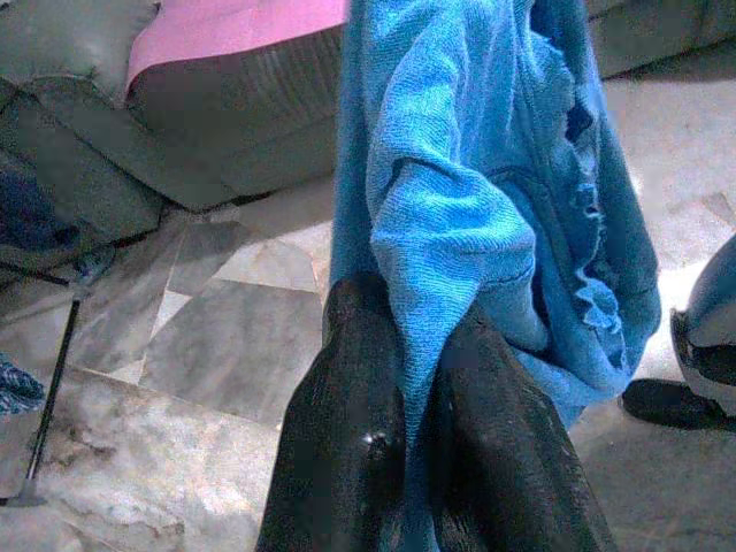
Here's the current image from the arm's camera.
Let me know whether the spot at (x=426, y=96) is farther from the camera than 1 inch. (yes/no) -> Yes.
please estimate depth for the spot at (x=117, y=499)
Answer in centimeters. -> About 92.6 centimeters.
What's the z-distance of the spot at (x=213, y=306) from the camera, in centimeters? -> About 109.5 centimeters.
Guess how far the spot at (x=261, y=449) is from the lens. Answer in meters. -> About 0.887 meters.
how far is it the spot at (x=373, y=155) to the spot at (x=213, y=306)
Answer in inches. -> About 42.4 inches.
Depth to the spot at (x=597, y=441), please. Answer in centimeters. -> About 70.9 centimeters.
